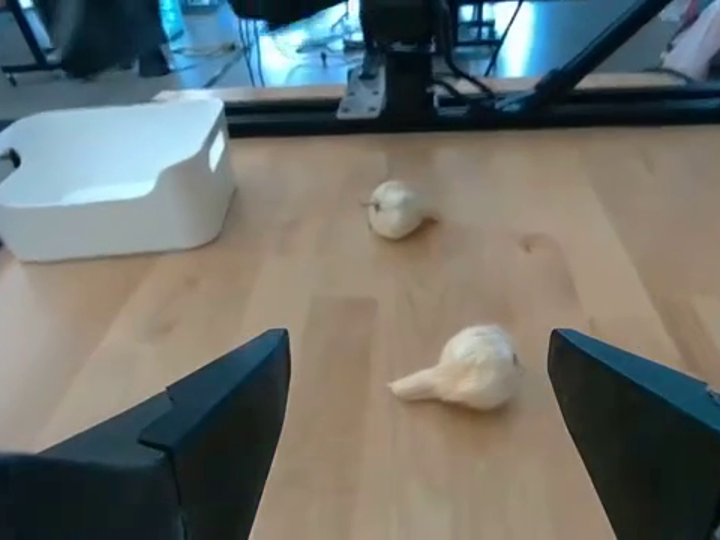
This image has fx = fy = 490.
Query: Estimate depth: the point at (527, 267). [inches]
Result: 14.2
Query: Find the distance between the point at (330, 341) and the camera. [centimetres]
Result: 32.2
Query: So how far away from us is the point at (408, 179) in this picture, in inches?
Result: 19.0
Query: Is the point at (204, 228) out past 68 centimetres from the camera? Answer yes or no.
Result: no
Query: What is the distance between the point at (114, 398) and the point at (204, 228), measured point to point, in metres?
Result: 0.159
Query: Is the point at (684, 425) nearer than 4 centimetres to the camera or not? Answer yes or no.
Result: no
